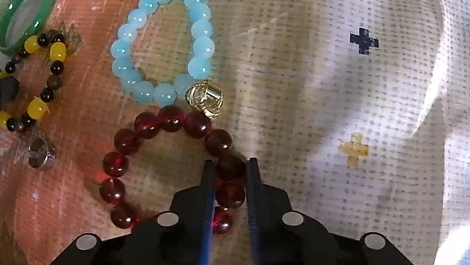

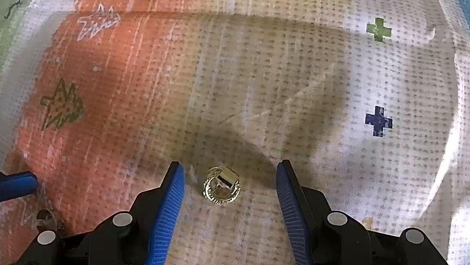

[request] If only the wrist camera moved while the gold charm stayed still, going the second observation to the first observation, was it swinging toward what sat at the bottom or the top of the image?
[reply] the bottom
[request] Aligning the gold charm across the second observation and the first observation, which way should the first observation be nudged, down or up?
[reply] down
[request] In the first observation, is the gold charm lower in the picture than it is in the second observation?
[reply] no
